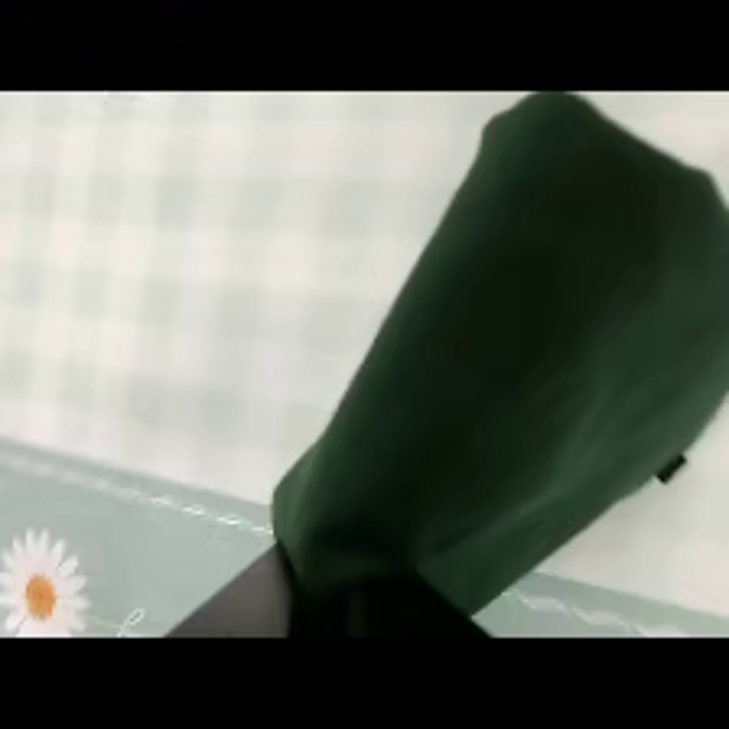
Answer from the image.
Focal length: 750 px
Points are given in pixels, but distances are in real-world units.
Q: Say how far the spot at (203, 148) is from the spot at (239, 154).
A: approximately 3.6 centimetres
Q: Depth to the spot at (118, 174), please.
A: approximately 64.0 centimetres
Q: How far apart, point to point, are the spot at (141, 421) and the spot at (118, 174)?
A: approximately 21.3 centimetres
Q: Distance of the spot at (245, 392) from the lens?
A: approximately 58.1 centimetres
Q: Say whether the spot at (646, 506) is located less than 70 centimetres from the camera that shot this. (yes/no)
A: yes
